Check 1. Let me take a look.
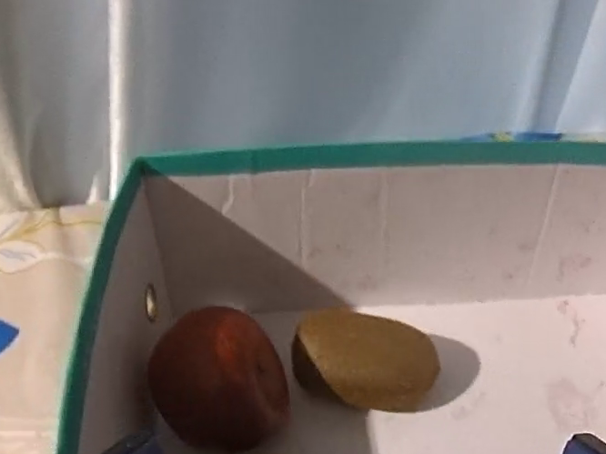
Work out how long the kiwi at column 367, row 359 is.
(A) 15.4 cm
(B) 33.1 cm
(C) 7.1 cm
C
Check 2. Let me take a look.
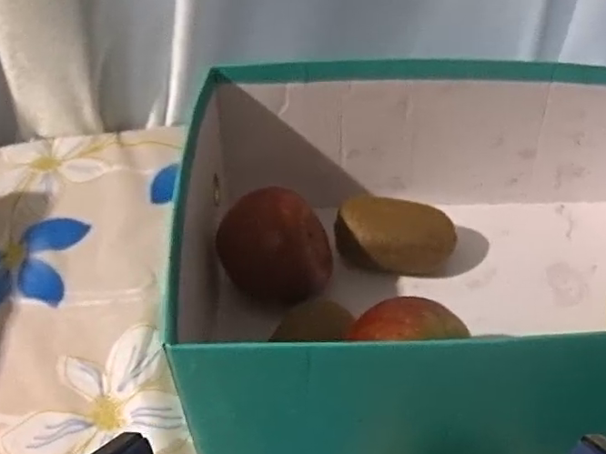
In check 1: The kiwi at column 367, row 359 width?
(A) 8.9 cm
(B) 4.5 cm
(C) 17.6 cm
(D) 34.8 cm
B
